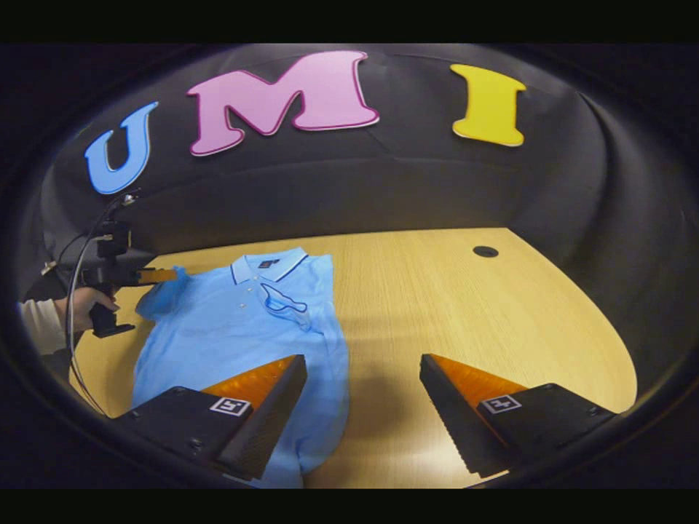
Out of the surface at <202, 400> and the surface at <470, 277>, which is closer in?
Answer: the surface at <202, 400>
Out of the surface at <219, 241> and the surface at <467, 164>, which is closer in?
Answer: the surface at <467, 164>
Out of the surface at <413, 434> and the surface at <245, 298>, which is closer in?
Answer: the surface at <413, 434>
